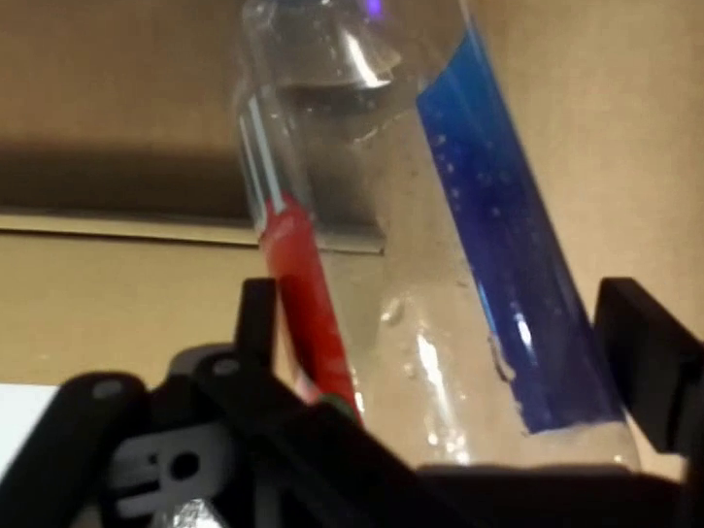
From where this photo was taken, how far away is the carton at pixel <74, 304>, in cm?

21.1 cm

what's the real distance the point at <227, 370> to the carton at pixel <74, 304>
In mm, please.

113 mm

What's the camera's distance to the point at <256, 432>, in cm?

9.6 cm

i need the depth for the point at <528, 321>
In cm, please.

16.0 cm

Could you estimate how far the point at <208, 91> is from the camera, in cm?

22.4 cm

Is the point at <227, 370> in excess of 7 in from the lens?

no

